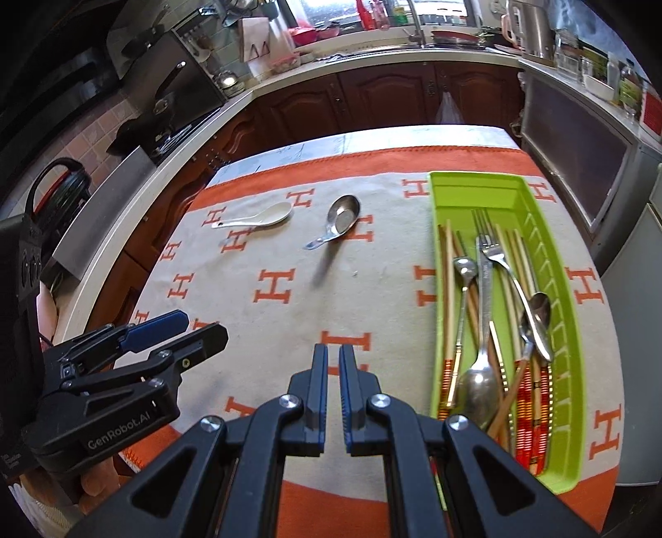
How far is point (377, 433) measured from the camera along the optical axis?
0.069 metres

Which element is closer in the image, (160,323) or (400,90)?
(160,323)

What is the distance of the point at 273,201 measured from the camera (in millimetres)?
372

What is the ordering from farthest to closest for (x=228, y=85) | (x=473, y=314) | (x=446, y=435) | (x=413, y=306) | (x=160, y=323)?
(x=228, y=85)
(x=413, y=306)
(x=473, y=314)
(x=160, y=323)
(x=446, y=435)

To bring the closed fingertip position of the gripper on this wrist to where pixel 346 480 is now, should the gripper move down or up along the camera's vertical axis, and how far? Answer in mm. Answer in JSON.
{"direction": "down", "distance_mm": 113}

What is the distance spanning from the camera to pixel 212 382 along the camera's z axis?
232 millimetres

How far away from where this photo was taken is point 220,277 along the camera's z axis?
0.315 meters

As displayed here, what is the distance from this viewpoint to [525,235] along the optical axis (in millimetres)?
208

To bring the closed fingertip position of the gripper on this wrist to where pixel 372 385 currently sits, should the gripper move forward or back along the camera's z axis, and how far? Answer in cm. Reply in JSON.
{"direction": "back", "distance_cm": 3.7}

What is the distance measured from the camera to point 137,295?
1.427ft

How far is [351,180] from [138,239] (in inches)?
18.26

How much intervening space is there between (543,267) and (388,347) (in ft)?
0.544

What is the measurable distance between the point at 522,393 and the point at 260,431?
0.615ft

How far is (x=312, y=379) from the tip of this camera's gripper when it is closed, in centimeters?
3.9

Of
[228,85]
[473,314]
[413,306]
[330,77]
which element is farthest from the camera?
[228,85]

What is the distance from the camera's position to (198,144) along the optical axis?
0.554m

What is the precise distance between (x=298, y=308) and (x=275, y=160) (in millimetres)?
366

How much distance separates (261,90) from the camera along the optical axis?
762 mm

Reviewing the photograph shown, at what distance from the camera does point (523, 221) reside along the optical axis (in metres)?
0.212

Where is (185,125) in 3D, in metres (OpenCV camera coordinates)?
(-0.599, -0.653, 0.749)

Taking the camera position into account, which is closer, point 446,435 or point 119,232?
point 446,435

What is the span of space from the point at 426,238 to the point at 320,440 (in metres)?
0.234

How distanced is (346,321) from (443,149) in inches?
12.47

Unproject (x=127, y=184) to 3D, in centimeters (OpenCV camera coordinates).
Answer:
(-48.2, -23.7, 41.4)

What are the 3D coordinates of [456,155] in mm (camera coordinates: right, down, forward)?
(192, -200, 318)

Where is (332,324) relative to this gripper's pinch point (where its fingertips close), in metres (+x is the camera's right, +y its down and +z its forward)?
(0.000, 0.000, 0.102)
